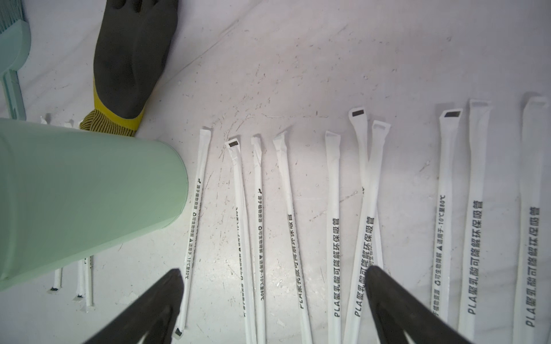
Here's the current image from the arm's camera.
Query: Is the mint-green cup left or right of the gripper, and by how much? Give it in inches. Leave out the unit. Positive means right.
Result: -4.9
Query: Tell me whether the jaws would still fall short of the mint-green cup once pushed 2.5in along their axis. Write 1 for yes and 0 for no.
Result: 0
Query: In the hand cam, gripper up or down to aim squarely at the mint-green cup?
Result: up
